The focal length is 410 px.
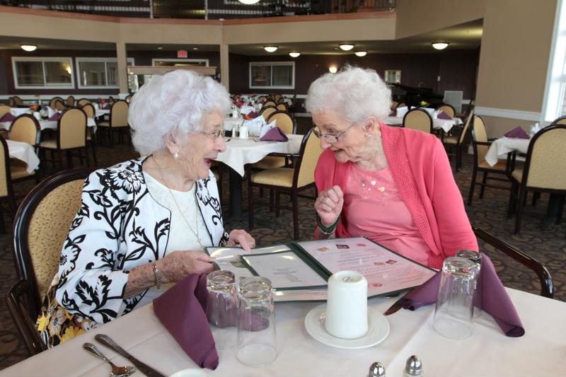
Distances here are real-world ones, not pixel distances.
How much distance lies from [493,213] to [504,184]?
1.57 meters

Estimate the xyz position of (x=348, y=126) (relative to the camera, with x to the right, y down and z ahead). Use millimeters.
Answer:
(246, -234, 1543)

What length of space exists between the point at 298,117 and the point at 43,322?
17.5m

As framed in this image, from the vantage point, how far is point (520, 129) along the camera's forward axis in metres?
4.53

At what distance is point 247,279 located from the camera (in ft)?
2.63

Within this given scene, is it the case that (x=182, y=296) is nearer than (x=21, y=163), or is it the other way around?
(x=182, y=296)

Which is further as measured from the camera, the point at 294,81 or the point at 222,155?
the point at 294,81

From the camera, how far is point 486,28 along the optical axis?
7746 mm

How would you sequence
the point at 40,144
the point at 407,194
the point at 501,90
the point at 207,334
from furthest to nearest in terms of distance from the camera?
the point at 501,90
the point at 40,144
the point at 407,194
the point at 207,334

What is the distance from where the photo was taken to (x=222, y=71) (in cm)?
1334

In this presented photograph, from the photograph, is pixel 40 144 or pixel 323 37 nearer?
pixel 40 144

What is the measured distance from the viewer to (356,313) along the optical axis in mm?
799

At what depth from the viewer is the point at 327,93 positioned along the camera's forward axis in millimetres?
1530

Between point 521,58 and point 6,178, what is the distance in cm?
751

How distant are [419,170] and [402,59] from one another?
16522 millimetres

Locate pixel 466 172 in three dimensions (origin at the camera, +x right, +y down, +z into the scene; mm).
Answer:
(2923, -259, 6547)

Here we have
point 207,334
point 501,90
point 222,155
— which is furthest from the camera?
point 501,90

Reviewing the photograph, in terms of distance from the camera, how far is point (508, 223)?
4035mm

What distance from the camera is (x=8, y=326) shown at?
2270 millimetres

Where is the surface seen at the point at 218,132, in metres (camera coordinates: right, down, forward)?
(-0.23, -0.20, 1.46)

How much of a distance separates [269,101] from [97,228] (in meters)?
9.36

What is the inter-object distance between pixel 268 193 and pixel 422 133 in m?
3.63

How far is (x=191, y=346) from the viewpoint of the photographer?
30.5 inches
